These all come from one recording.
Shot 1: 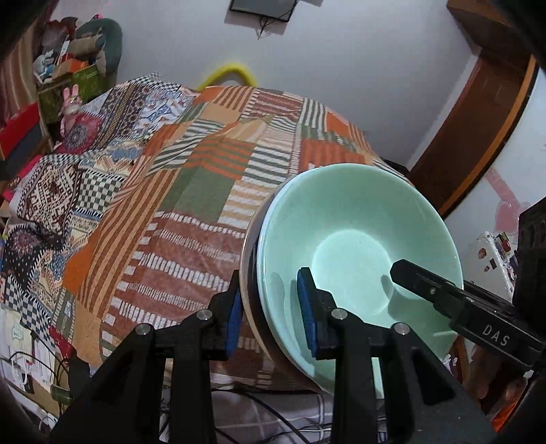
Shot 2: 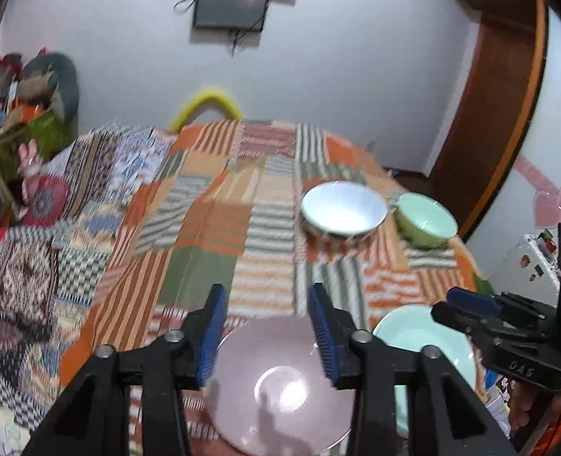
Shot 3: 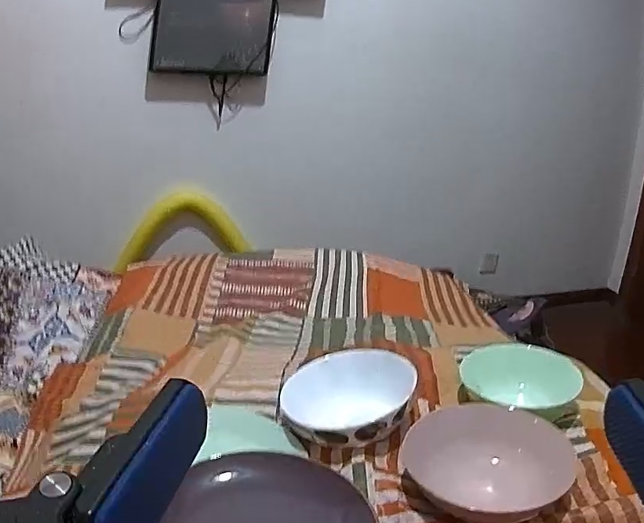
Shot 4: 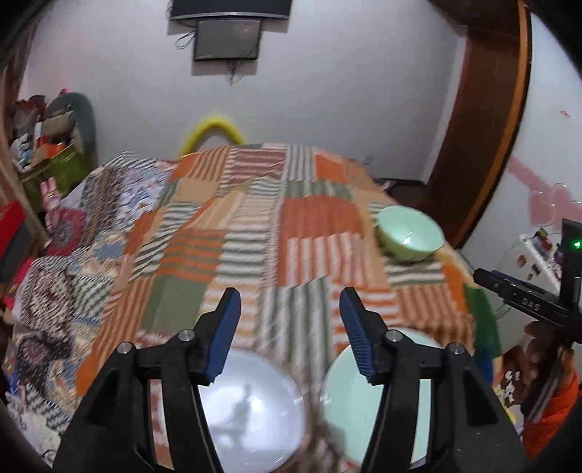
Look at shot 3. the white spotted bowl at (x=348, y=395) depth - 21.0 inches
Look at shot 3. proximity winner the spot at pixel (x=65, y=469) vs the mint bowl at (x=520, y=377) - The spot at pixel (x=65, y=469)
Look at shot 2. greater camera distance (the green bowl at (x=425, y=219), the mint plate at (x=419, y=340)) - The green bowl
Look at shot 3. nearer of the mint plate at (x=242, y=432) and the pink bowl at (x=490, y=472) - The pink bowl
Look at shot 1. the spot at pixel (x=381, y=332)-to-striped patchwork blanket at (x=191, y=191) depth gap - 9.4 inches
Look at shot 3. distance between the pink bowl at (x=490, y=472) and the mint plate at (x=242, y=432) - 10.0 inches
